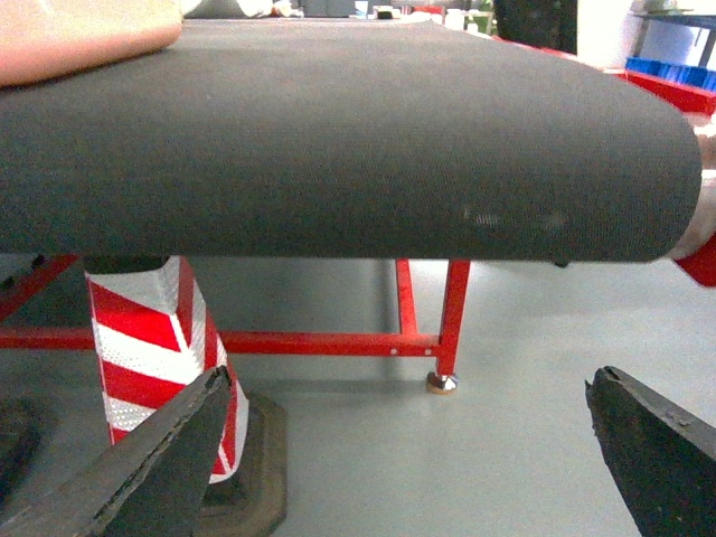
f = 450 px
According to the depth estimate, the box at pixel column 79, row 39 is 29.1 centimeters from the camera.
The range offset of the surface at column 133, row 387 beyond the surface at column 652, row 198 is 50.1 centimeters.
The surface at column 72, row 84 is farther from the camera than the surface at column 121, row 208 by 4.0 centimeters.
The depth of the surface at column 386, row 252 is 22.2 centimeters.
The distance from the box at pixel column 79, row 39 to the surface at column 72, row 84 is 7.1 centimeters.
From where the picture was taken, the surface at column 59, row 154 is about 20.1 centimeters away.
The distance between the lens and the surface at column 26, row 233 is 21.9 centimeters.
